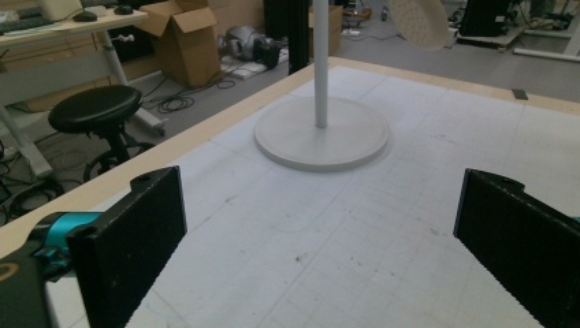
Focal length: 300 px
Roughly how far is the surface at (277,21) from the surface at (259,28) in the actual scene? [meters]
approx. 0.209m
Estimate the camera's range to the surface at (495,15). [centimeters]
approx. 263.7cm
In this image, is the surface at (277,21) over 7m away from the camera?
no
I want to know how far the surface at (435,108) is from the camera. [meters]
approx. 0.521m
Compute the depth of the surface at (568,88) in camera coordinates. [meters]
approx. 1.909m
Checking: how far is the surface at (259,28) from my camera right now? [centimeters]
approx. 303.0cm
